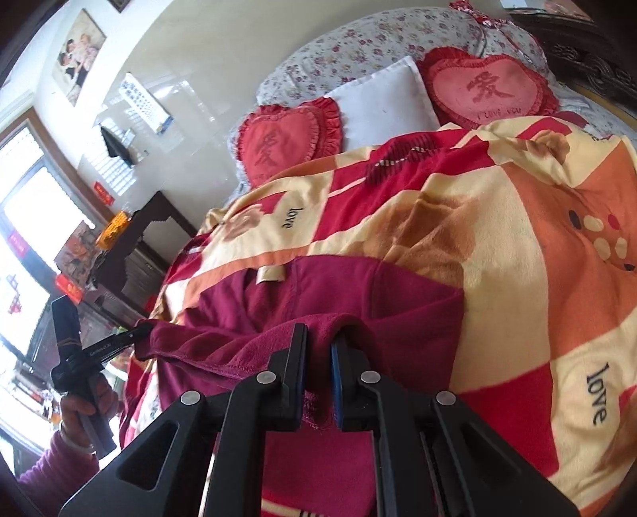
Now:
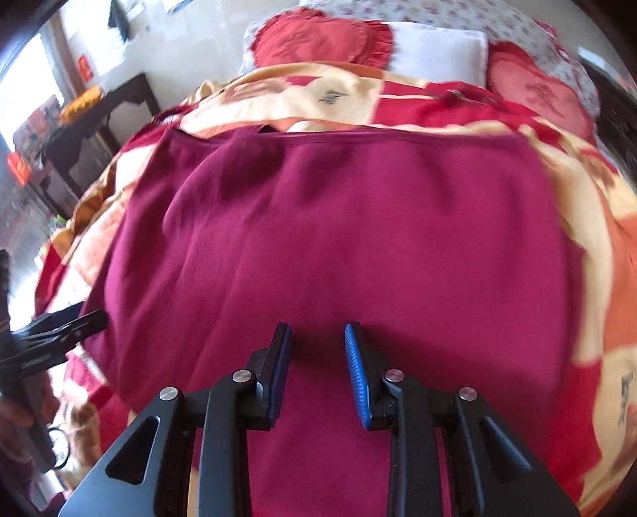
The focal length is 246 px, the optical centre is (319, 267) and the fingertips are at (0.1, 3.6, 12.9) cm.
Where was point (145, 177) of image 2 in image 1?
[189, 315]
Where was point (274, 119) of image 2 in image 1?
[256, 255]
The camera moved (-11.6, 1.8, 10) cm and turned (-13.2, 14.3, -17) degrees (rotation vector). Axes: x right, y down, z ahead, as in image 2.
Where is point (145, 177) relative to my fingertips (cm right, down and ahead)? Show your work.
Match in image 1: (189, 315)
Lens distortion: too large to triangulate
Depth by eye ≈ 19.3 cm
Right of the camera ≈ -17.9 cm
Down from the camera ≈ -9.2 cm
Offset = (right, down, depth) − fingertips = (-17.9, -9.2, 19.3) − (0.1, 3.6, 12.9) = (-18.0, -12.8, 6.4) cm
Between the fingers? no
